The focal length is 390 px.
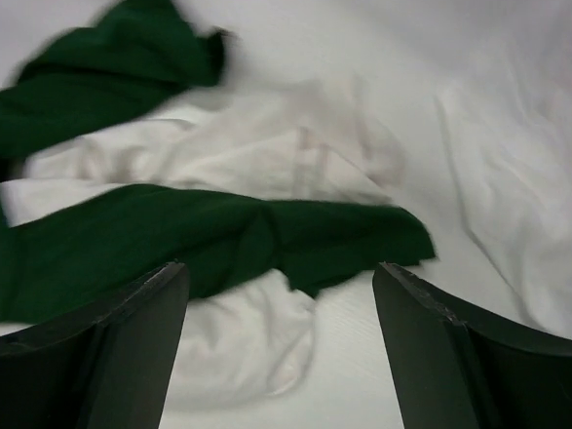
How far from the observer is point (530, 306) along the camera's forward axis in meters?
0.341

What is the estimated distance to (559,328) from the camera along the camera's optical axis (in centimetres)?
32.8

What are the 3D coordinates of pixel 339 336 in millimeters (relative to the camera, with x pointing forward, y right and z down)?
(332, 46, 106)

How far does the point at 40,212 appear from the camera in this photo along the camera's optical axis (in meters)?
0.294

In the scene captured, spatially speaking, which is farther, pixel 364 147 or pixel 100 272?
pixel 364 147

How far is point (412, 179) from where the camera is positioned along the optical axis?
364 mm

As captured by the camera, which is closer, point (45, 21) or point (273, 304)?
point (273, 304)

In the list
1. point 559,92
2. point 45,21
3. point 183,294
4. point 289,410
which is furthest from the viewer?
point 559,92

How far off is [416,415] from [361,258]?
0.227 metres

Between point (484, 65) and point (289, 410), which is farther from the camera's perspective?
point (484, 65)

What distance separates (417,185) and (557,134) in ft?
0.494

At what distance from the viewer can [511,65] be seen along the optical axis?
1.289 ft

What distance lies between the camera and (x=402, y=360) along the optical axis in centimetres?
11.5

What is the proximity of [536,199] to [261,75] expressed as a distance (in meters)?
0.282

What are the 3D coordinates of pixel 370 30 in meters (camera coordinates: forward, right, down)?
(0.388, 0.085, -0.185)

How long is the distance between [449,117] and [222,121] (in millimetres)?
219

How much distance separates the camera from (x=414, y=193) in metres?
0.362

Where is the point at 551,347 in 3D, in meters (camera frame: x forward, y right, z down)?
(0.064, 0.044, 0.022)

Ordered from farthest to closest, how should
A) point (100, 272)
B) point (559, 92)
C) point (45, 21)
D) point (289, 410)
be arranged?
1. point (559, 92)
2. point (45, 21)
3. point (289, 410)
4. point (100, 272)

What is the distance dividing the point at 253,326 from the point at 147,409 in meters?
0.224

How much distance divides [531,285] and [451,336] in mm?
323

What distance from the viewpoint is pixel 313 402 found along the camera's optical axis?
321 millimetres

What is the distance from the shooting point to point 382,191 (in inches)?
14.14
